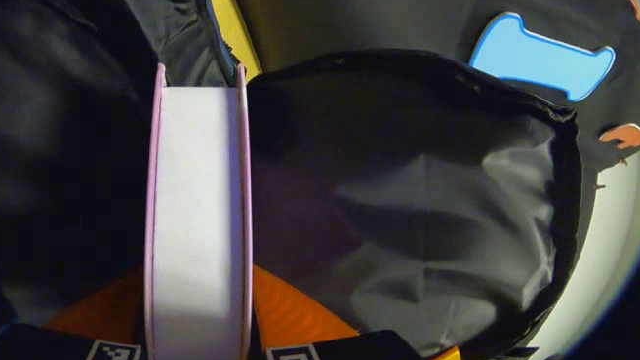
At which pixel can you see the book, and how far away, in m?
[200, 246], 0.097 m

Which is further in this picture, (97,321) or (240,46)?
(240,46)

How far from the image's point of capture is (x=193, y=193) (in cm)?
10.0

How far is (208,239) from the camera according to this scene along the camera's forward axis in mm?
98

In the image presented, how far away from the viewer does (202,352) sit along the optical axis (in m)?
0.089

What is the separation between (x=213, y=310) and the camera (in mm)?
94

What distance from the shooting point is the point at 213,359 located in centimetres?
9.0

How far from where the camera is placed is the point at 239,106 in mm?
111

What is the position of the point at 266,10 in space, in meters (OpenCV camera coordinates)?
(-0.055, -0.251, 0.353)

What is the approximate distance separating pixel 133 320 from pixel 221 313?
0.031m

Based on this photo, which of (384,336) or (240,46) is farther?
(240,46)

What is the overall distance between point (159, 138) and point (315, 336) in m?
0.096

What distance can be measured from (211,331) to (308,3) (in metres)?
0.386

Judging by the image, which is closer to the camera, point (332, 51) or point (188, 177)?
point (188, 177)

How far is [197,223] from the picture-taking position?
0.322ft

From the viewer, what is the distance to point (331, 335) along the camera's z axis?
0.095 m

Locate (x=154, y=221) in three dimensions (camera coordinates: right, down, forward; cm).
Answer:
(-5.3, 1.7, 9.3)

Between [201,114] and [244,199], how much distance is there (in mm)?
39
